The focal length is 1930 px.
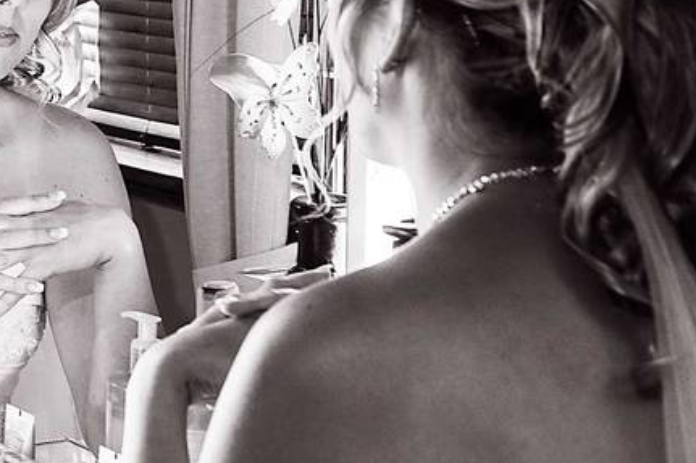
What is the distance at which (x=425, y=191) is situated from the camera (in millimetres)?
1408

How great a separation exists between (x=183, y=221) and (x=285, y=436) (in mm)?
838

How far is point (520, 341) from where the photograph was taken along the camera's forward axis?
4.28ft

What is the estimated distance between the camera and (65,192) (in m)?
2.03

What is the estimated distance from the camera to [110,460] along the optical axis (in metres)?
2.03

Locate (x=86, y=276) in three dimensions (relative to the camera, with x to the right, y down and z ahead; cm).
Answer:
(-28, 5, 206)

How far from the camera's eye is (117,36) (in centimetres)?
202

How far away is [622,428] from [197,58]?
2.93ft

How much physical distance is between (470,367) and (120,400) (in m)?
0.82

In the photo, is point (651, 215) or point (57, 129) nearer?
point (651, 215)

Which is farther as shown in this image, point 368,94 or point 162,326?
point 162,326

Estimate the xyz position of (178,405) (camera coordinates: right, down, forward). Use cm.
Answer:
(-14, 14, 154)

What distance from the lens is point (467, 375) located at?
129 cm

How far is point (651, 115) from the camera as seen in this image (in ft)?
4.36

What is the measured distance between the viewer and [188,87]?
2.08 m

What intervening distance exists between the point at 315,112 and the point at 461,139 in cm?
81

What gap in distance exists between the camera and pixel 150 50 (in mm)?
2043

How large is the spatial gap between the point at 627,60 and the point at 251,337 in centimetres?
32

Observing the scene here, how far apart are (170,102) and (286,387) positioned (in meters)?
0.83

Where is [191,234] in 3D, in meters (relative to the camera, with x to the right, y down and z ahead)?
(-0.17, 0.00, 2.12)

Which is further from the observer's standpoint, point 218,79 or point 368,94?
point 218,79
